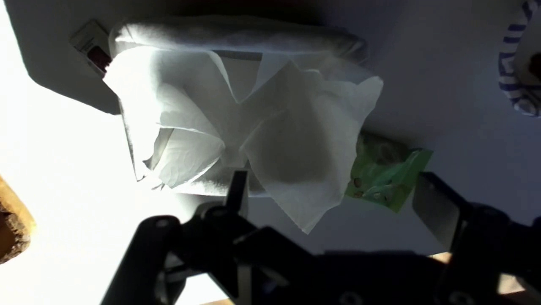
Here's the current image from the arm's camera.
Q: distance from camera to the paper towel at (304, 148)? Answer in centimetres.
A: 28.7 centimetres.
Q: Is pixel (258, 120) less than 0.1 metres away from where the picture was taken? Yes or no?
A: No.
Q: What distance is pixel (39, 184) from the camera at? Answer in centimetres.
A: 38.3 centimetres.
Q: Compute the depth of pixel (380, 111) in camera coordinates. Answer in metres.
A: 0.335 metres.
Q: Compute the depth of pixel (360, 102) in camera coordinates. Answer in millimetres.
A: 237 millimetres.
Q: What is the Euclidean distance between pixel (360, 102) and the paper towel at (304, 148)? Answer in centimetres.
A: 7.2 centimetres.
